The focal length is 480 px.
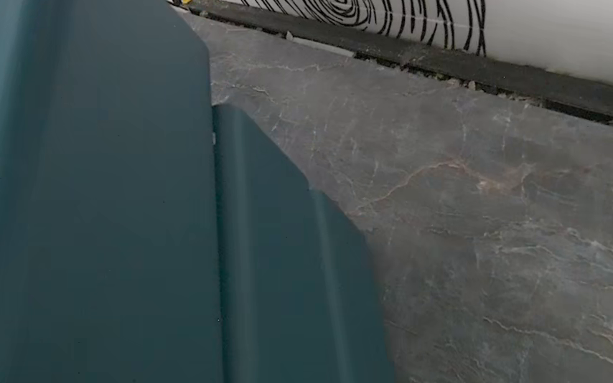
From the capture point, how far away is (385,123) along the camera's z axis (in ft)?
1.173

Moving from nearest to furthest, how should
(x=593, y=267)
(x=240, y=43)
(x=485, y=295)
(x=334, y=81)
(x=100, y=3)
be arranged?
(x=100, y=3)
(x=593, y=267)
(x=485, y=295)
(x=334, y=81)
(x=240, y=43)

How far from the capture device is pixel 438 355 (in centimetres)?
26.6

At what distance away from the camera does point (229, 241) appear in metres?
0.165

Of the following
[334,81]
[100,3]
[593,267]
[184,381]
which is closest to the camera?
[184,381]

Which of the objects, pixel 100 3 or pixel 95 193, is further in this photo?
pixel 100 3

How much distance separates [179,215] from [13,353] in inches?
2.41

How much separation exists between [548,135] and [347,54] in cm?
19.7

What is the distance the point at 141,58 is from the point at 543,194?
0.744 feet

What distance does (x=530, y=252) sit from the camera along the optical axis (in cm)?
26.3

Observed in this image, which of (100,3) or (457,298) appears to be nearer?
(100,3)

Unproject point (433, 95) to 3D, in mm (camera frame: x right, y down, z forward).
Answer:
(94, -66, 345)

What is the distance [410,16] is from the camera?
1.279 ft

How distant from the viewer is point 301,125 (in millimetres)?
402

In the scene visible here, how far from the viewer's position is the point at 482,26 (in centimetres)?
34.4

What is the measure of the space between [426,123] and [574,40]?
108mm

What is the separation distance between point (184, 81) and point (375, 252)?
17.8cm

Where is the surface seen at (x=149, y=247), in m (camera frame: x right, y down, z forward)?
(-0.041, 0.014, 0.135)

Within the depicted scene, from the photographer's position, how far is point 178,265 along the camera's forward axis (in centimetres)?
14.1

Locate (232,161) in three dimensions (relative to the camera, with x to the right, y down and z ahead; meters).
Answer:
(-0.026, -0.010, 0.183)

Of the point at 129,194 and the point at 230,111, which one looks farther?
the point at 230,111

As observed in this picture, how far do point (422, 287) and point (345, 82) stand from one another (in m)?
0.180

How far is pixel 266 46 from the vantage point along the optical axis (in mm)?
474
